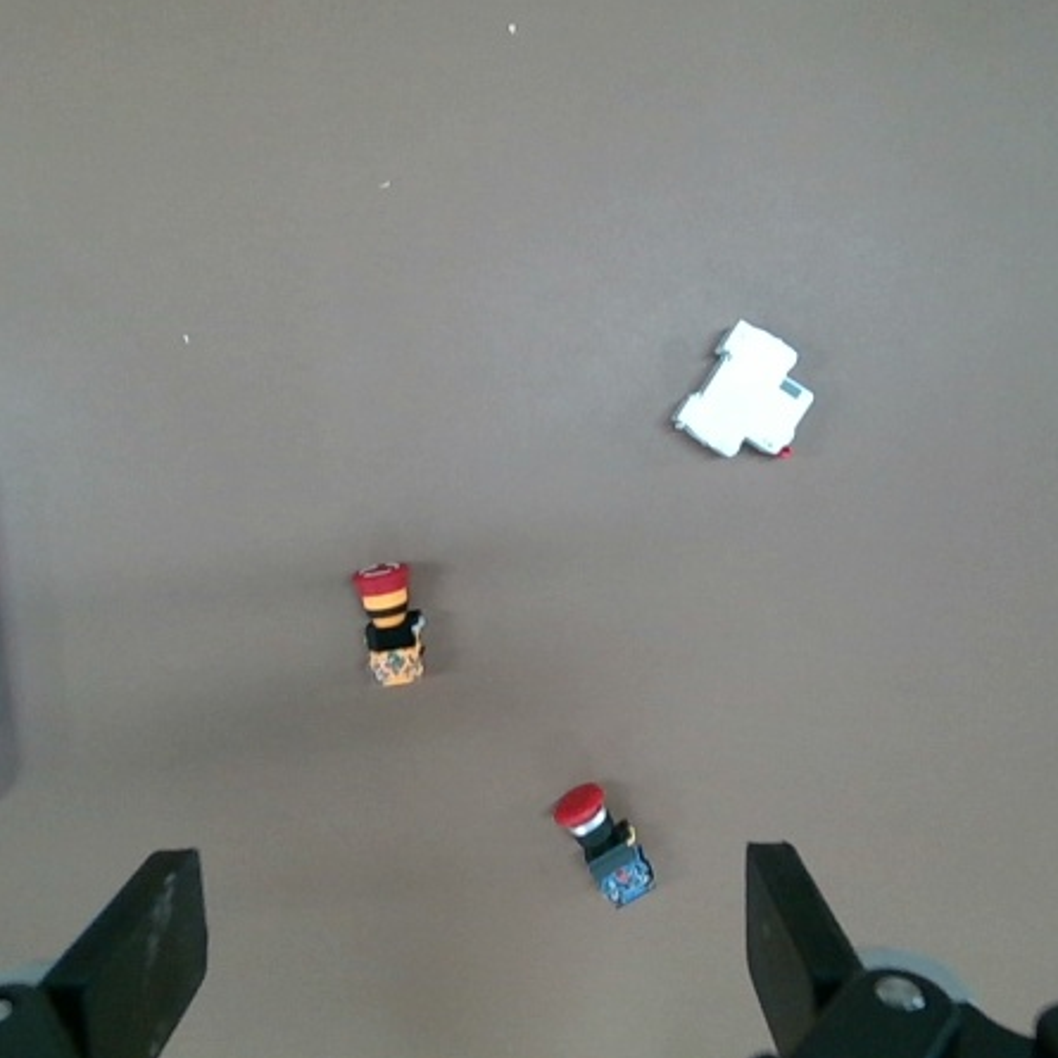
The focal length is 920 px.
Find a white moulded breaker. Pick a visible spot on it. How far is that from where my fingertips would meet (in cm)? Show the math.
Where the fingertips would meet: at (474, 861), depth: about 16.4 cm
White moulded breaker: at (750, 402), depth: about 57.8 cm
Ahead = object depth - fingertip depth = 57.8 - 16.4 = 41.4 cm
Right of the fingertips: about 14.6 cm
Down from the fingertips: about -13.7 cm
Distance = sqrt(ahead^2 + right^2 + down^2) = sqrt(41.4^2 + 14.6^2 + (-13.7)^2) = 46.0 cm
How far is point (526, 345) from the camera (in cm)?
61.1
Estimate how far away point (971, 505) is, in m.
0.616
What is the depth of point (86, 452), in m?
0.625
